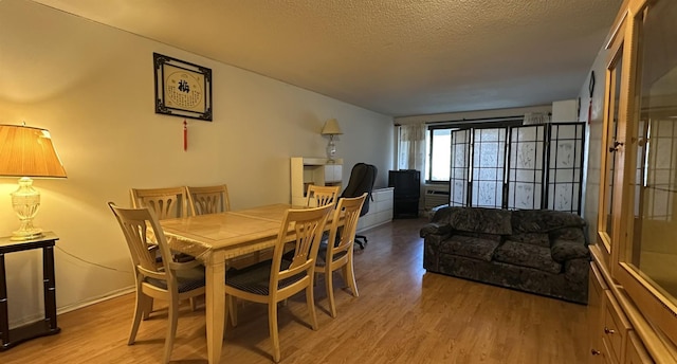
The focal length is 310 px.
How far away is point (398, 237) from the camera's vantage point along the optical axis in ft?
16.5

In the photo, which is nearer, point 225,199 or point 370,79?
point 225,199

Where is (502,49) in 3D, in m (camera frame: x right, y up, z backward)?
(1.55, 1.25, -2.93)

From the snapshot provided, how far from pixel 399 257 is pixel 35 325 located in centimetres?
342

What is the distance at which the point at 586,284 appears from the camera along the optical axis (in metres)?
2.67

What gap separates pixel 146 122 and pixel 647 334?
3436mm

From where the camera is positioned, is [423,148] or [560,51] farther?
[423,148]

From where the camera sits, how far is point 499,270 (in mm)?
3047

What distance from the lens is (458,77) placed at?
3.91 metres

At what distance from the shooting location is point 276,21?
8.02 feet

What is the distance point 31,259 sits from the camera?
2.30 metres

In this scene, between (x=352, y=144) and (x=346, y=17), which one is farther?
(x=352, y=144)

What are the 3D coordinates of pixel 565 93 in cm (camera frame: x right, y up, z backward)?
(341, 133, -468)

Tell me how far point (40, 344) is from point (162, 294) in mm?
958

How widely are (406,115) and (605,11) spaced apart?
4874 millimetres

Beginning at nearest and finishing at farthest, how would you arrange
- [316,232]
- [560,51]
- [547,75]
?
[316,232] < [560,51] < [547,75]

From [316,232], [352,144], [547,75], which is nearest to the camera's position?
[316,232]

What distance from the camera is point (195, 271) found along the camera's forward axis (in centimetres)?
211

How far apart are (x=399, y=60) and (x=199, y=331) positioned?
306 cm

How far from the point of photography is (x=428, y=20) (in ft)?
7.80

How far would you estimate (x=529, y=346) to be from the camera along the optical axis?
81.7 inches

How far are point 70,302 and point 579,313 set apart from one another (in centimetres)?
411

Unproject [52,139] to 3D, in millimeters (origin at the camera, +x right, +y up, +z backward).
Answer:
(-2164, 324, -2357)
